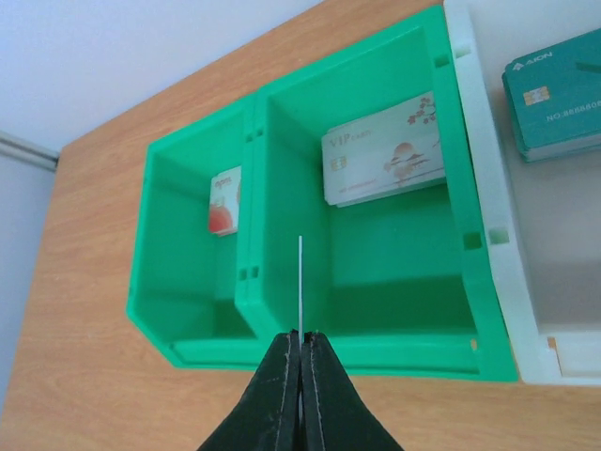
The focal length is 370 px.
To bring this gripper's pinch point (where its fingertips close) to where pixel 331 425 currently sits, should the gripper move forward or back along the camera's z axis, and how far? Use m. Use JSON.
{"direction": "back", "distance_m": 0.041}

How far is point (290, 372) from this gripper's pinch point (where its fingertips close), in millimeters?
23

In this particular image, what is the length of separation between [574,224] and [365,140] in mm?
129

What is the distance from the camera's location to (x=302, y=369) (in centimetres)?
7.5

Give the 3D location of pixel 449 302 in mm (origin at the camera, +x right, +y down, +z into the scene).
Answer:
(89, 47, 217)

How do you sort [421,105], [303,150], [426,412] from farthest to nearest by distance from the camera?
[303,150] > [421,105] > [426,412]

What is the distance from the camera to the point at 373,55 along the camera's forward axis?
0.21m

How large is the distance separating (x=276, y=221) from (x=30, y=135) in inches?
23.11

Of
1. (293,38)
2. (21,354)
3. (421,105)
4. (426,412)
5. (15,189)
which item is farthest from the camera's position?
(15,189)

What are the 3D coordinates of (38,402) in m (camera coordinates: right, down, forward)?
(-0.325, 0.225, 0.457)

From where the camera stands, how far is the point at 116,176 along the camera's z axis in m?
0.49

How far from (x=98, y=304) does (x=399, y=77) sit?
41.3cm

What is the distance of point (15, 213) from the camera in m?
0.61

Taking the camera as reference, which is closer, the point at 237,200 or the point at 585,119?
the point at 585,119

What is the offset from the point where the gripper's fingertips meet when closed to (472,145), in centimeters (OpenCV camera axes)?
(7.4, -6.7, 6.2)

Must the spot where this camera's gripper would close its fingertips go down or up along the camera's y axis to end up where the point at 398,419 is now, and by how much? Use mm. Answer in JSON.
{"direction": "down", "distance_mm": 83}

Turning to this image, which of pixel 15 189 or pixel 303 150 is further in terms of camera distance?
pixel 15 189

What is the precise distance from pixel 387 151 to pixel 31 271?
64.4 cm

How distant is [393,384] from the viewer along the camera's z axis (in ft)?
0.74

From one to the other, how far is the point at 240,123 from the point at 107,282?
28.9 centimetres

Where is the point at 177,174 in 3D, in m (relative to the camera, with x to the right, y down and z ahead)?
(-0.103, -0.042, 0.318)

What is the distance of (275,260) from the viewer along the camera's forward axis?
8.35 inches

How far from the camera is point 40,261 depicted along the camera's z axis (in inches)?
22.08

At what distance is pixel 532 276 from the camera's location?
0.642ft

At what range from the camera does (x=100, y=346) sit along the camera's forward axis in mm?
412

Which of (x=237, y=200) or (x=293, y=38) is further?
(x=293, y=38)

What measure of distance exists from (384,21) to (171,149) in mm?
205
